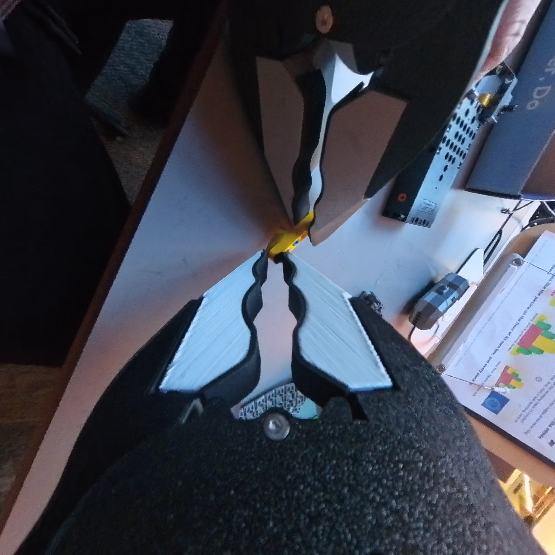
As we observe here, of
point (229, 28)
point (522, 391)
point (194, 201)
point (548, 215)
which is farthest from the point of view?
point (548, 215)

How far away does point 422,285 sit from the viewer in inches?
14.56

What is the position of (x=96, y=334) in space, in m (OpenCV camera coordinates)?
(-0.099, 0.031, 0.128)

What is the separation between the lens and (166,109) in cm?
61.5

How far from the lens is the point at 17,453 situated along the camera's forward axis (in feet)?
2.75

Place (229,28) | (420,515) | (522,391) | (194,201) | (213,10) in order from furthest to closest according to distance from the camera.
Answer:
1. (522,391)
2. (213,10)
3. (194,201)
4. (229,28)
5. (420,515)

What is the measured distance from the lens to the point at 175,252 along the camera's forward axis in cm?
13.3

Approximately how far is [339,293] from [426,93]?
72mm

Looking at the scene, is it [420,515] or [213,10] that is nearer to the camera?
[420,515]

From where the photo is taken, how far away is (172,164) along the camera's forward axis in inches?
4.48

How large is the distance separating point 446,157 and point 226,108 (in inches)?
7.59

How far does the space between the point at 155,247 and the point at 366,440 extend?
0.411ft

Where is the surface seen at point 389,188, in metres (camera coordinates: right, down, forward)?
(0.105, -0.084, 0.218)

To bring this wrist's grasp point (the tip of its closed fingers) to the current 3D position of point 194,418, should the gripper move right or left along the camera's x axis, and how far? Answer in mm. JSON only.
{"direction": "left", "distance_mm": 20}

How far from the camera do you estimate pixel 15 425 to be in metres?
0.79

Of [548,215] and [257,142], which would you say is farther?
[548,215]

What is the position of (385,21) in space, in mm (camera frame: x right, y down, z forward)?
(30, -70, 64)

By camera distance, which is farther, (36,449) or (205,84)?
(36,449)

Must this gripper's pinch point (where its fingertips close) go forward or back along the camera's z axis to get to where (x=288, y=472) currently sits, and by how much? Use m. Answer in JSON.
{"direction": "back", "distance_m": 0.108}

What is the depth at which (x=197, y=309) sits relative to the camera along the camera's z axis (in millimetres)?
90

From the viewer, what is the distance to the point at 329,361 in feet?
0.23

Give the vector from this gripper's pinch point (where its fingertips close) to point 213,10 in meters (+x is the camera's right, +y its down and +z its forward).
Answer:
(-0.060, -0.239, 0.067)

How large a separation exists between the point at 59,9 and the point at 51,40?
0.074 feet

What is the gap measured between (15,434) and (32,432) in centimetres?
4.3

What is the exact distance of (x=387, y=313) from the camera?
1.117ft

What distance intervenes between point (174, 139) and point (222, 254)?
66 millimetres

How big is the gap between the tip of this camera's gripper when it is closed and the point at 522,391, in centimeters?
44.8
